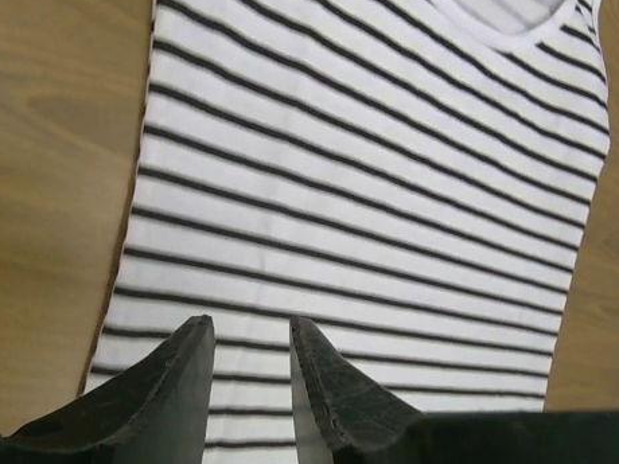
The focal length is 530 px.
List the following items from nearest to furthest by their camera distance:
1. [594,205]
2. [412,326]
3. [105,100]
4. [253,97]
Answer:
1. [105,100]
2. [253,97]
3. [412,326]
4. [594,205]

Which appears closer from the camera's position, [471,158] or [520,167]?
[471,158]

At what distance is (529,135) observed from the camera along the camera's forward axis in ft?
1.320

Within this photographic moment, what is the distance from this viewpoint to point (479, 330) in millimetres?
396

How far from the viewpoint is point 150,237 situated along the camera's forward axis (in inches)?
9.46

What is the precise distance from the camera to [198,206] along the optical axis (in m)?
0.253

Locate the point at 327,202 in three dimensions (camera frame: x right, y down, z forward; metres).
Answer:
(0.010, -0.016, 0.300)

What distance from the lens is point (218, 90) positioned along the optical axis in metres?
0.254

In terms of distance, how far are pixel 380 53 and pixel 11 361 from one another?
24.9 cm

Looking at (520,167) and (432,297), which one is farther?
(520,167)

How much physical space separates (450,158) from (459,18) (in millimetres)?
86

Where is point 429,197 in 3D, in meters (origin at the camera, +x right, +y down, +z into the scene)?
(0.077, -0.022, 0.349)

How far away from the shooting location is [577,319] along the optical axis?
0.481 metres

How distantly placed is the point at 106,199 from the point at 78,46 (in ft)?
0.210

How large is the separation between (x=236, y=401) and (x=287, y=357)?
3.8cm

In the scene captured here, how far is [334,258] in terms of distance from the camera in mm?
307

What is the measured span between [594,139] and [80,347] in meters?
0.421

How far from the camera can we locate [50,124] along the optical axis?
0.212m

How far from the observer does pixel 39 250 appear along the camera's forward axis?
21.3cm

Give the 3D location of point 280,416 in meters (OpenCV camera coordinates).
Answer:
(-0.017, 0.106, 0.295)

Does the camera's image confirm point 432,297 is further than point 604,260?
No

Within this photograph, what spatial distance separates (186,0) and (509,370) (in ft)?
1.169

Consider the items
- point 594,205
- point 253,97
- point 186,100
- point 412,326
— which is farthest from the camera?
point 594,205
